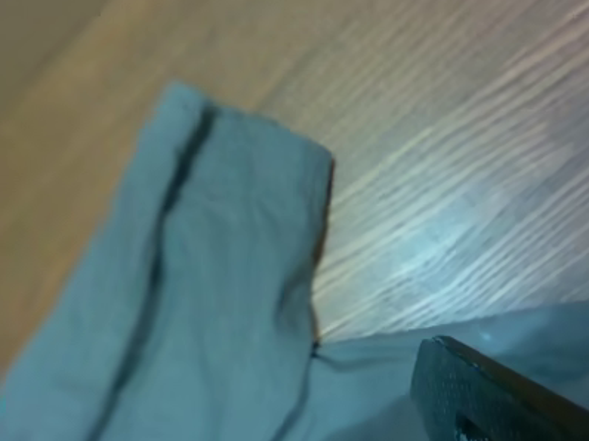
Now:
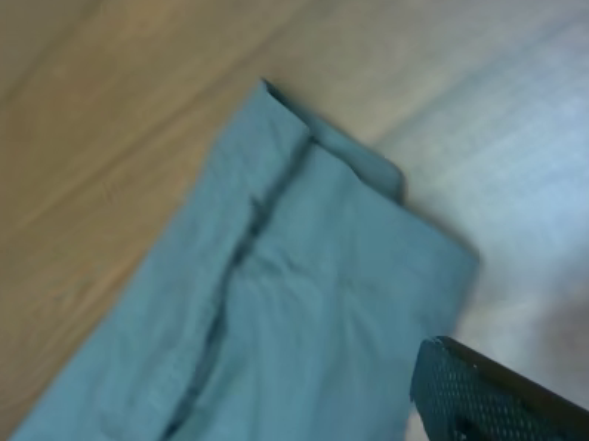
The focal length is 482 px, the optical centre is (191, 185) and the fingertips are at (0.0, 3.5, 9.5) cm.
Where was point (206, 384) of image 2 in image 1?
[150, 331]
